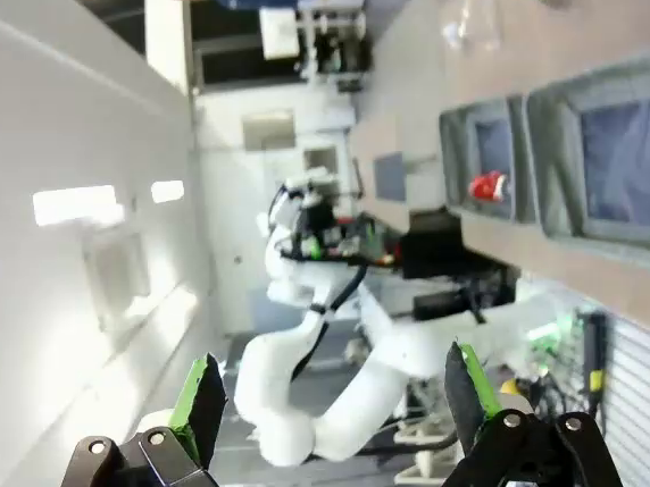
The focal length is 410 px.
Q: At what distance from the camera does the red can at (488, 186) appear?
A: 0.755 m
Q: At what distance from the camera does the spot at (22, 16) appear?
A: 1.665 m
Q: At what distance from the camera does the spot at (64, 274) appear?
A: 2.100 m
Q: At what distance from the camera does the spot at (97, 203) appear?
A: 2.652 m
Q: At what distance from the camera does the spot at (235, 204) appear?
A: 5.952 m
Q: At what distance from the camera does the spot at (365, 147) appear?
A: 2.518 m
